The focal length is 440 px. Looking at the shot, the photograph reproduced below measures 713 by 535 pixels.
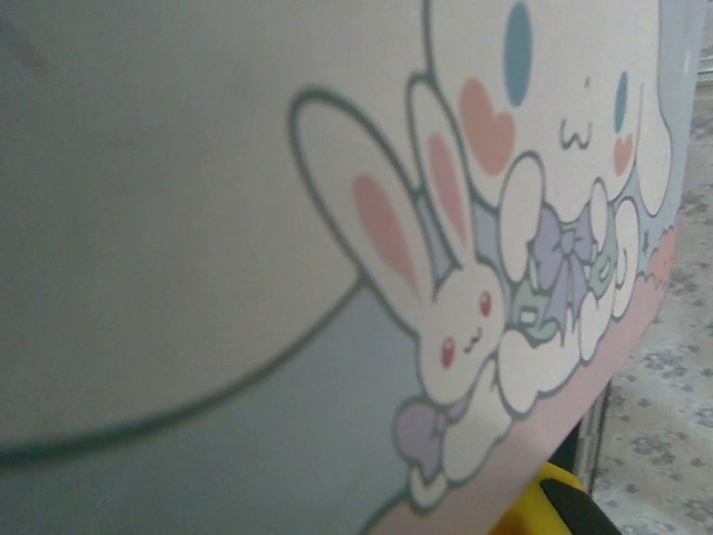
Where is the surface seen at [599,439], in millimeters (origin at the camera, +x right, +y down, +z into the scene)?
(338, 243, 614)

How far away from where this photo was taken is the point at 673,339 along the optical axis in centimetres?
59.7

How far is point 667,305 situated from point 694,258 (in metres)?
0.076

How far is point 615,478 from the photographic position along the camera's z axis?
59.6 centimetres

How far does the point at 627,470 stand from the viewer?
1.940 ft

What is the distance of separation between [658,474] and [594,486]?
83 millimetres

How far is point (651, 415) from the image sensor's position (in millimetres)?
592

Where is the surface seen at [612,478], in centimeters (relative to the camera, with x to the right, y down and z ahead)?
(34.6, 29.1, 59.8)

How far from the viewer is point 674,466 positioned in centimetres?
56.6

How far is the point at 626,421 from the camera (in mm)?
605

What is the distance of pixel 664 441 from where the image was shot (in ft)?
1.893

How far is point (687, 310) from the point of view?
1.954 ft

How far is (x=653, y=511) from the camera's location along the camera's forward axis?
0.567 meters

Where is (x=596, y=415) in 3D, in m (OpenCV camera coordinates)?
(0.252, 0.158, 0.465)

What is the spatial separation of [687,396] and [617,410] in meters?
0.087

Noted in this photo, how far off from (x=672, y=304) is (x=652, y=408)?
14.6cm
